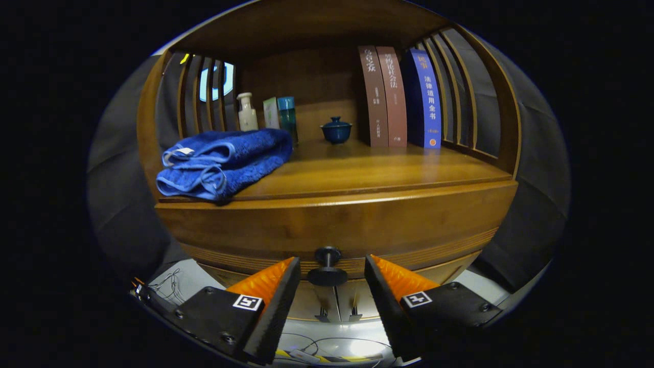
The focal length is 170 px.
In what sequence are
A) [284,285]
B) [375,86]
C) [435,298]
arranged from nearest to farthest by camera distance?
[435,298]
[284,285]
[375,86]

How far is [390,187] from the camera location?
0.14 meters

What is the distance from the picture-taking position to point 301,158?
266 mm

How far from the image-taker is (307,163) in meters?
0.23

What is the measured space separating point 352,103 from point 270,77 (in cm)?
26.7

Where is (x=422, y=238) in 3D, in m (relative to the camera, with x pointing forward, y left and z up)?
(0.143, -0.091, -0.055)

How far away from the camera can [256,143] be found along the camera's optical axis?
18.1 cm

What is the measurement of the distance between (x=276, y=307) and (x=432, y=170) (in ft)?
0.67

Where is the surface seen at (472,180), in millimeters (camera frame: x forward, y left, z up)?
(134, -156, 13)

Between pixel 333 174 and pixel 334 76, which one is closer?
pixel 333 174

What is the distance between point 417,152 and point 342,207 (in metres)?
0.20

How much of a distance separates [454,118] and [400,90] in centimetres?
12.6

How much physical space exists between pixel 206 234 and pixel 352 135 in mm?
426

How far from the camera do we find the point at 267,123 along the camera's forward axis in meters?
0.35

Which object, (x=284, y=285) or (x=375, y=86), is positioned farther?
(x=375, y=86)

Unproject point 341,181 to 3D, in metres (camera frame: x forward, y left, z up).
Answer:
(0.159, -0.010, 0.011)

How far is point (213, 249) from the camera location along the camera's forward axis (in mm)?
152

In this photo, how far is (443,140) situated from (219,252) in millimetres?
456

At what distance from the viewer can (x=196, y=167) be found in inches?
5.45

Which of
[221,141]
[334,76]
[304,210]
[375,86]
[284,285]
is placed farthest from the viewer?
[334,76]

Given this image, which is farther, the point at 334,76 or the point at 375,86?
the point at 334,76

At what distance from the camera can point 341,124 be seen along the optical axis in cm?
32.4

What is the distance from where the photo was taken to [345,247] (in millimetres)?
147
